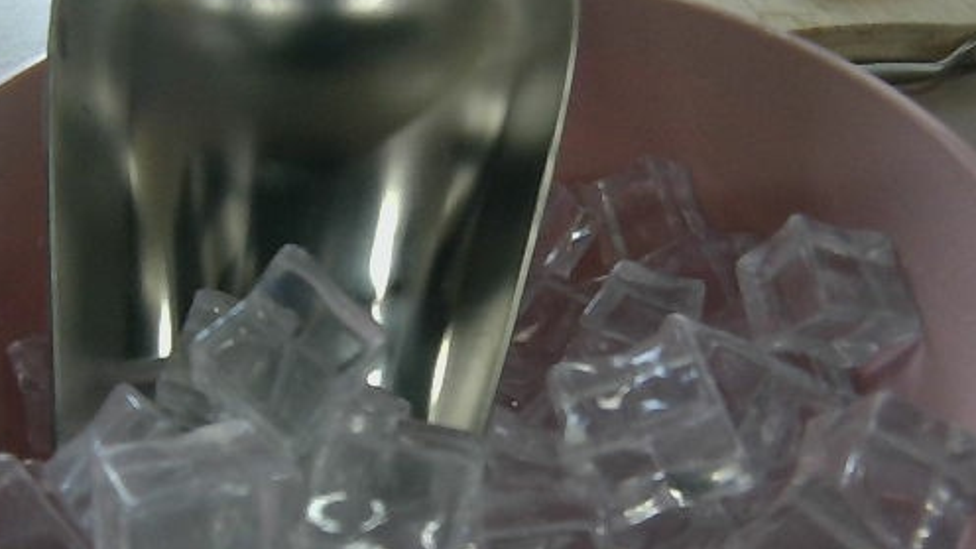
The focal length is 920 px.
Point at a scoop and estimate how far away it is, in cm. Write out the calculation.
Pixel: (313, 22)
Edges: (50, 131), (557, 131)
Size in pixels = 557 − 50 = 507 px
True size ≈ 9.4 cm
Depth = focal length × true size / size in pixels = 920 × 9.4 / 507 = 17.1 cm
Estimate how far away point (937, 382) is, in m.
0.166
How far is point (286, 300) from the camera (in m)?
0.176
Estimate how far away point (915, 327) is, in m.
0.174
